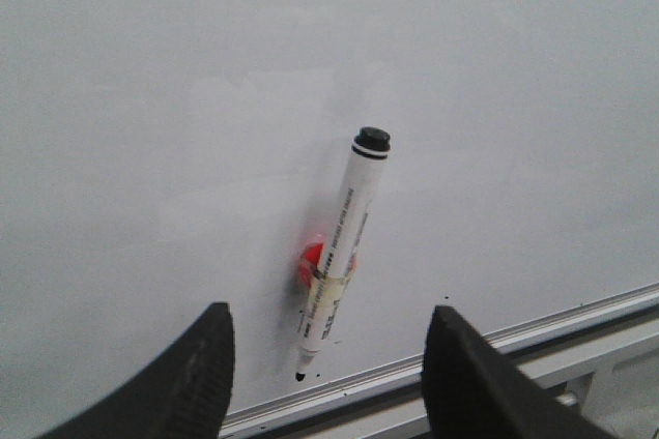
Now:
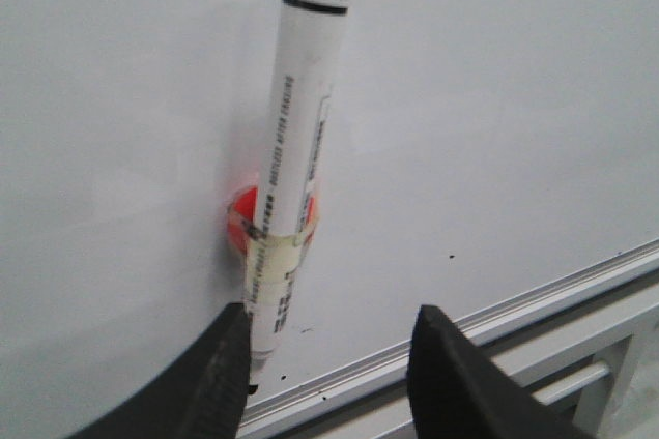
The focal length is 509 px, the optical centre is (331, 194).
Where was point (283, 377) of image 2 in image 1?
[318, 375]
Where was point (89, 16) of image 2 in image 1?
[241, 147]
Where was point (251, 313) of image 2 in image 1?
[308, 325]
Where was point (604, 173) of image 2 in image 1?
[566, 245]
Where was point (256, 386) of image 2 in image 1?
[303, 375]
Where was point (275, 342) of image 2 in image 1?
[321, 345]
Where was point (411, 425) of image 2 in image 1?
[409, 424]
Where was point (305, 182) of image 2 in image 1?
[352, 247]
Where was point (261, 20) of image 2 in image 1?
[334, 147]
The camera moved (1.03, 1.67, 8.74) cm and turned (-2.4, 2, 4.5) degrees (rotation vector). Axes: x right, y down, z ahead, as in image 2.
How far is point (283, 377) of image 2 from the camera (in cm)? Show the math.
Match in image 1: (318, 375)
Lens distortion: small
Corrected for the turn = (318, 375) rotated by (2.4, -2, -4.5) degrees = (314, 353)
Shift in x = 314 - 283 = 31 px
Pixels from centre = 314 - 331 = -17 px
Depth = (focal length * move right - pixels from centre * move ahead) / shift = (509 * 1.03 - (-17) * 8.74) / 31 = (524.27 - (-148.58)) / 31 = 672.85 / 31 = 21.7 cm
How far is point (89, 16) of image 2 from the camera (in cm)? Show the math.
Match in image 1: (241, 147)
Lens distortion: small
Corrected for the turn = (241, 147) rotated by (2.4, -2, -4.5) degrees = (218, 133)
Shift in x = 218 - 89 = 129 px
Pixels from centre = 218 - 331 = -113 px
Depth = (focal length * move right - pixels from centre * move ahead) / shift = (509 * 1.03 - (-113) * 8.74) / 129 = (524.27 - (-987.62)) / 129 = 1511.89 / 129 = 11.7 cm
